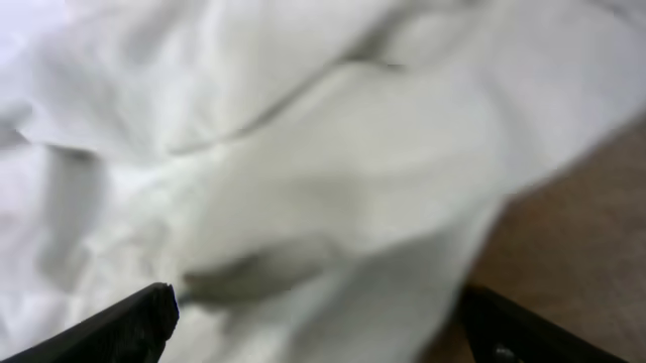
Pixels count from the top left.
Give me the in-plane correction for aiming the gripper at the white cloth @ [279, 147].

1.4 cm to the left, 3.4 cm up

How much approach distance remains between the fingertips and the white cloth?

3.8 cm

